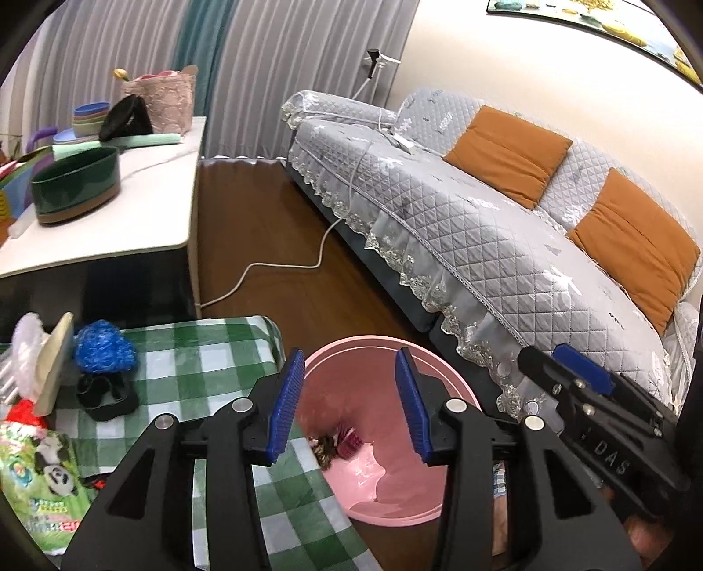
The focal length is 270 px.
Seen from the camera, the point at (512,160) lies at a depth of 87.5 centimeters.
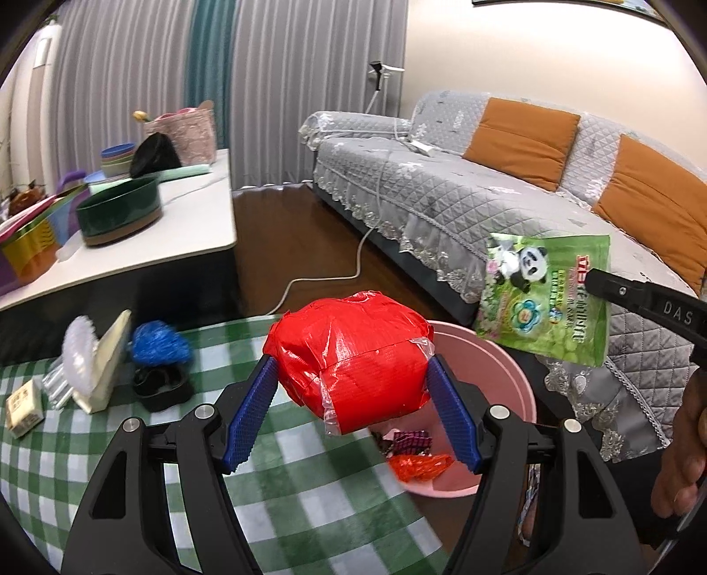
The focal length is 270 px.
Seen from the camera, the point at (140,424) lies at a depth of 5.8 centimeters.
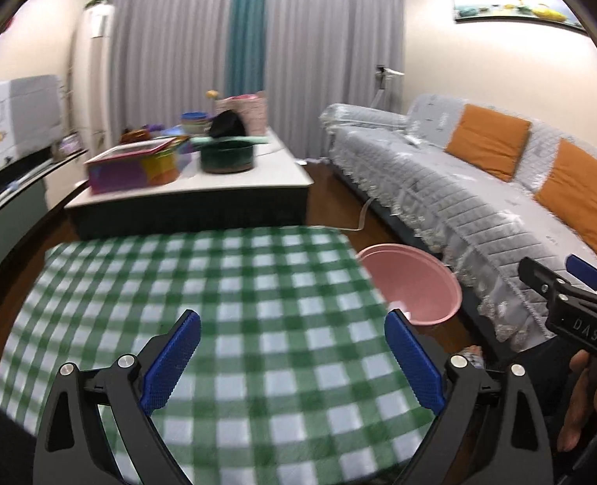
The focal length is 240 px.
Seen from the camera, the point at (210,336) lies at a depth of 28.2 centimeters.
